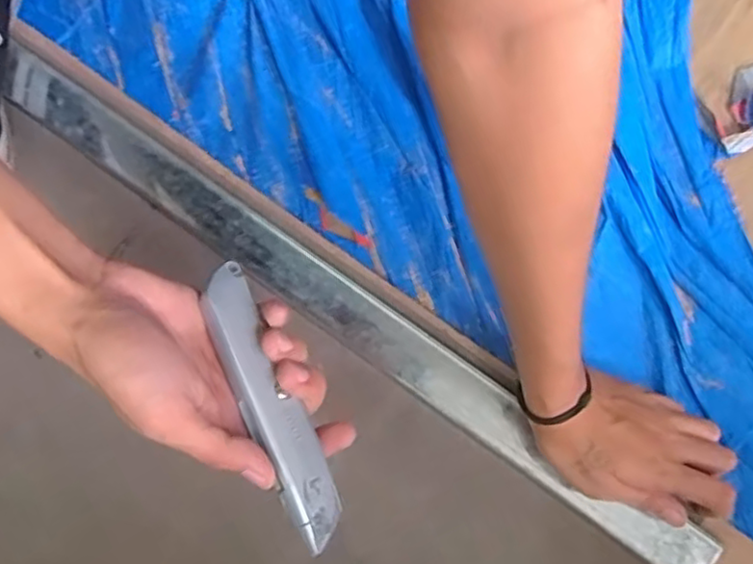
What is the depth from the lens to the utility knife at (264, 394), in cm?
32.9
